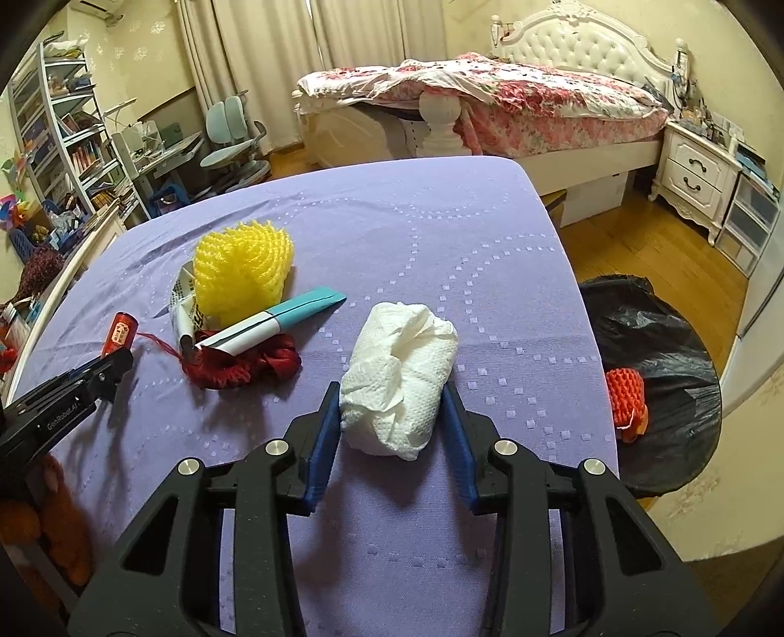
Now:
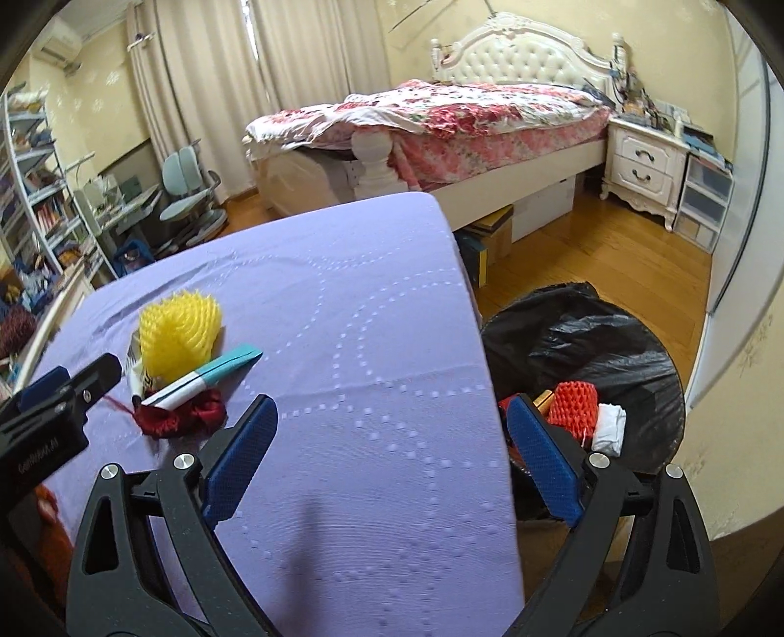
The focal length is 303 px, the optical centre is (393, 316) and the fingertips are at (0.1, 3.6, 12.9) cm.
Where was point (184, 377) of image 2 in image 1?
[252, 317]
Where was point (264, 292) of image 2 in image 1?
[343, 234]
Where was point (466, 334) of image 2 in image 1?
[577, 303]
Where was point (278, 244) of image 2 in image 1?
[354, 188]
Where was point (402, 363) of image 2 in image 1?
[516, 325]
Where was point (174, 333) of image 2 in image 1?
[244, 266]
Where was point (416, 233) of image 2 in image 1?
[511, 195]
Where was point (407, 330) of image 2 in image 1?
[517, 291]
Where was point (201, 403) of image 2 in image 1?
[271, 349]
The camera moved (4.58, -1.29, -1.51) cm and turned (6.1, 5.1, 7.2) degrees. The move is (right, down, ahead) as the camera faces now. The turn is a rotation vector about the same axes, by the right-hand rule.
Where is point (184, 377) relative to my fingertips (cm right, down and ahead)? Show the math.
Match in image 1: (252, 317)
Lens distortion: too large to triangulate
Depth by eye ~ 15.3 cm
Right of the camera ~ -13.0 cm
Down from the camera ~ 3.8 cm
From the fingertips = (right, down, depth) - fingertips = (-13.0, 3.8, 15.3) - (0.1, 3.6, 12.9) = (-13.1, 0.2, 2.4) cm
If I closed now, would that point be between the fingertips? no
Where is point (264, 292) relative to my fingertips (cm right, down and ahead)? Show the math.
Match in image 1: (343, 234)
Lens distortion: too large to triangulate
Depth by eye ~ 24.5 cm
Right of the camera ~ -11.1 cm
Down from the camera ~ -2.0 cm
From the fingertips = (right, down, depth) - fingertips = (-11.1, -2.0, 24.5) - (0.1, 3.6, 12.9) = (-11.2, -5.6, 11.6) cm
If I closed now, would that point be between the fingertips? no
